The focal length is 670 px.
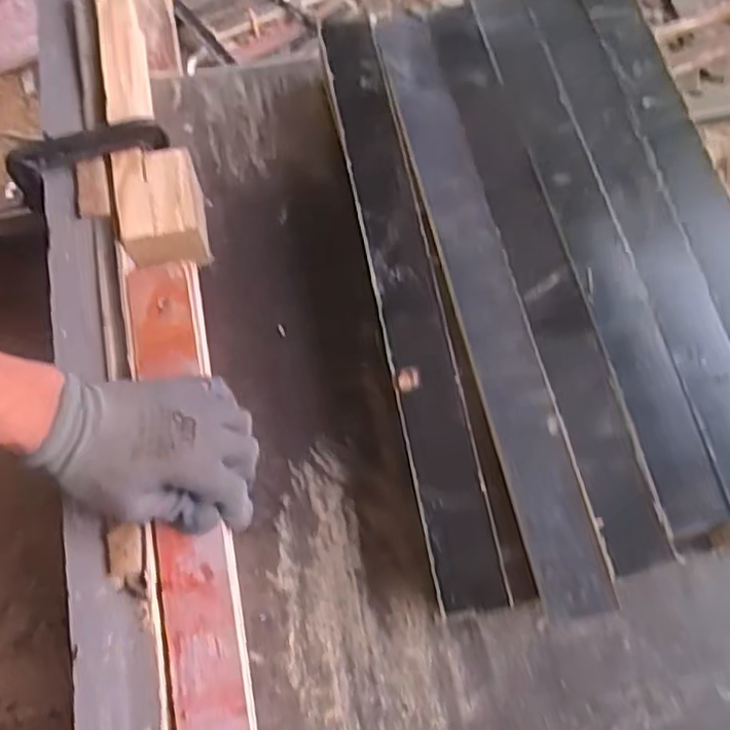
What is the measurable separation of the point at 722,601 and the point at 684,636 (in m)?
0.040

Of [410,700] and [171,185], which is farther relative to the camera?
[171,185]

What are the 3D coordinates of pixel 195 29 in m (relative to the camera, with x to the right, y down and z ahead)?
(-0.402, -0.798, 1.588)

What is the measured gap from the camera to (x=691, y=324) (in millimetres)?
512

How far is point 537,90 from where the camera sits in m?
0.589

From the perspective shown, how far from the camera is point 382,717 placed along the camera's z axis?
0.479 metres

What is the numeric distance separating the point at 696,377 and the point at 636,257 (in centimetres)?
10.3

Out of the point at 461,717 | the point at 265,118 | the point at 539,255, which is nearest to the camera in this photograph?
the point at 461,717

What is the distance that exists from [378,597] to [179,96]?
1.659 feet

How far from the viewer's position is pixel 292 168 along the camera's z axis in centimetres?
63.0

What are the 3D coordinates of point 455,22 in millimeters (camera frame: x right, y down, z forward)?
(83, -314, 616)

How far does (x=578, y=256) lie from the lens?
53.1cm

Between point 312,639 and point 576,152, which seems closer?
point 312,639

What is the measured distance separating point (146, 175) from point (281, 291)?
0.148m

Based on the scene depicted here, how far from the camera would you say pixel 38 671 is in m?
0.551

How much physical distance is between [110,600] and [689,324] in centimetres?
46.3

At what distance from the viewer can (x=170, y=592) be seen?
46.0cm

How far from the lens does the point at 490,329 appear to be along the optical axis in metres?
0.509

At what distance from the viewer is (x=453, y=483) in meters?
0.476

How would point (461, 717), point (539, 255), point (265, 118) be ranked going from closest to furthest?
point (461, 717)
point (539, 255)
point (265, 118)

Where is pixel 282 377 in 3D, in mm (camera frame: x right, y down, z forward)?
(-71, 11, 570)

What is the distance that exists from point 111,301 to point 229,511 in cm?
19.8

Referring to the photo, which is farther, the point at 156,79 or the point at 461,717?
the point at 156,79
